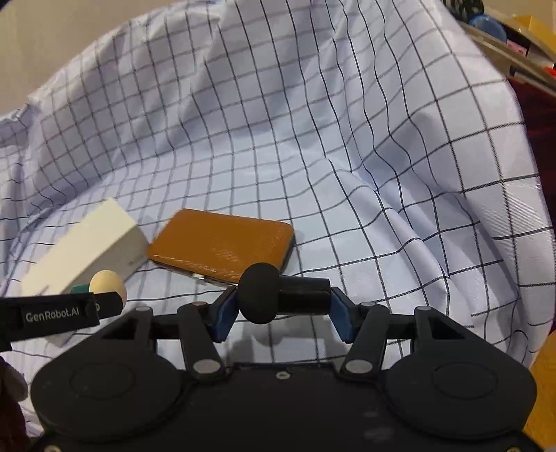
The Euclidean distance from the surface at <438, 213> to the surface at <176, 189> measures 13.4 in.
Measured from the camera, the surface at <420, 25> is 6.9 in away.
The camera sees the surface at <464, 76> at a depth of 5.7 in.
Out of the surface at <444, 130> and the surface at <176, 189>, the one further from the camera is the surface at <176, 189>.
Of the surface at <438, 213> and the surface at <180, 375>, the camera is closer to the surface at <180, 375>.
From where the picture was taken, the surface at <389, 167> is about 10.6 in away.
